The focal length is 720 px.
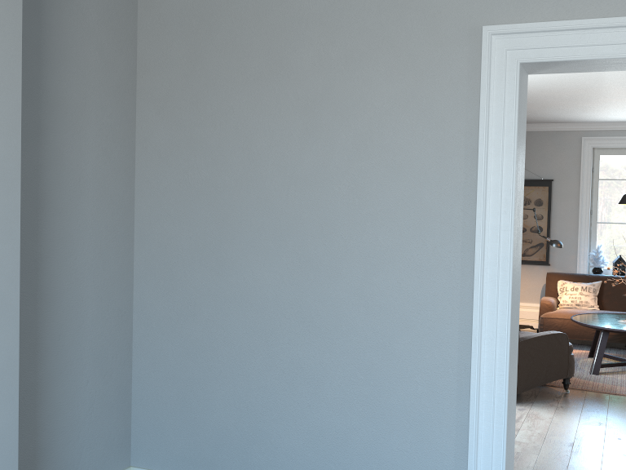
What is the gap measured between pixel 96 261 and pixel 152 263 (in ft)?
0.86

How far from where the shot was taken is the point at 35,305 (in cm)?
274

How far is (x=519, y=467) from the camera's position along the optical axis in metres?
4.30

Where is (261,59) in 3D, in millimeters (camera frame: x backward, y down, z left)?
(-2978, -715, 210)

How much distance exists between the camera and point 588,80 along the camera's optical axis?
6301 millimetres

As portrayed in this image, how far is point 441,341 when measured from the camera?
8.84ft

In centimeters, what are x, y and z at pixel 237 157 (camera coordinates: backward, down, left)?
(-303, -32, 31)

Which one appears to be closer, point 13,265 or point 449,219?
point 13,265

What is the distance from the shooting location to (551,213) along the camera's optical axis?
9.40m

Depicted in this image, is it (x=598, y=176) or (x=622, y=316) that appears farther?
(x=598, y=176)

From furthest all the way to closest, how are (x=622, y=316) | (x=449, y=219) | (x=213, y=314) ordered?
(x=622, y=316), (x=213, y=314), (x=449, y=219)

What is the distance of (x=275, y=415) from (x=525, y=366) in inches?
135

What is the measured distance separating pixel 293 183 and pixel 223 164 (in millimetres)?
333

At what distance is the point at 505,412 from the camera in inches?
102

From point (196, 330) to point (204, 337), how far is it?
5 centimetres

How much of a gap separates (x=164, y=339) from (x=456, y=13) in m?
1.82

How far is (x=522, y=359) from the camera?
580 cm

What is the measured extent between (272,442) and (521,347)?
3.36 m

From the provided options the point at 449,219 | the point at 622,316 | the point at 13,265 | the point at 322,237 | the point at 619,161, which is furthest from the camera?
the point at 619,161

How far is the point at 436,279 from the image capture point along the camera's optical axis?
8.85 feet

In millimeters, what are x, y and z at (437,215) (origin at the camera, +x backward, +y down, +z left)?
(-2691, -72, -467)

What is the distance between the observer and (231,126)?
3.04 m

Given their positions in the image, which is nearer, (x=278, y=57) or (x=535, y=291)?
(x=278, y=57)
